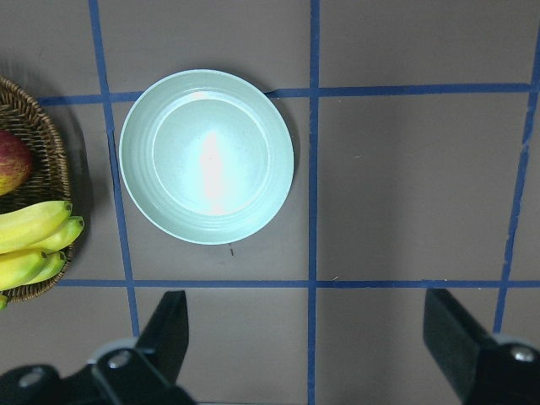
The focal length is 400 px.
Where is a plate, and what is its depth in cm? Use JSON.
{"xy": [207, 160], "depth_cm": 45.9}
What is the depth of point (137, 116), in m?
0.433
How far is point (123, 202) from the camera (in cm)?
48.5
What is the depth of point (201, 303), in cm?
52.0
